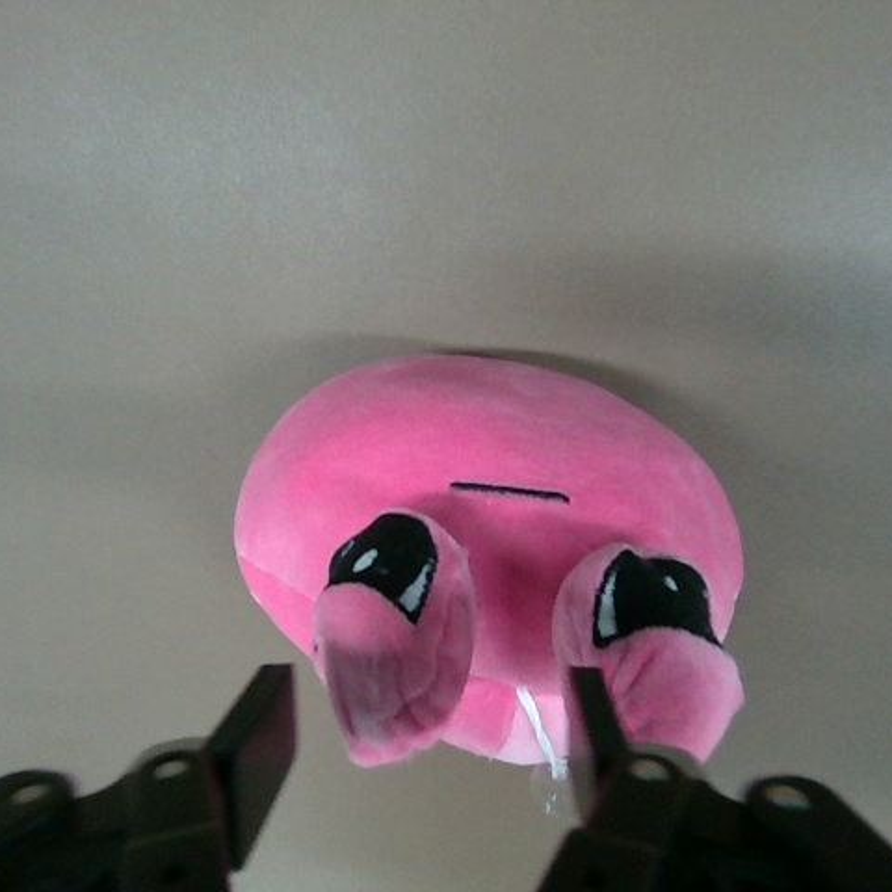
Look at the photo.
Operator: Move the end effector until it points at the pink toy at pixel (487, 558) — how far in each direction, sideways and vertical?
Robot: Right 0.6 in / up 1.2 in
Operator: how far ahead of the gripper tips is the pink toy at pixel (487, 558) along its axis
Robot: 1.3 in
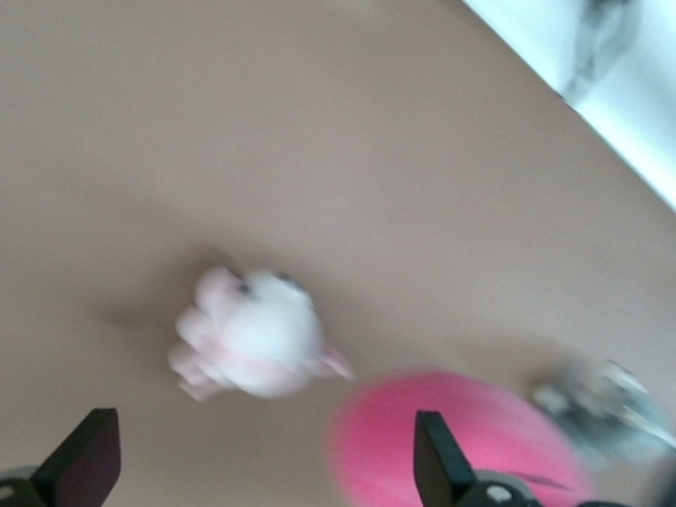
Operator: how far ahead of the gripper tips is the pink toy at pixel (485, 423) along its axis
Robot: 3.2 in
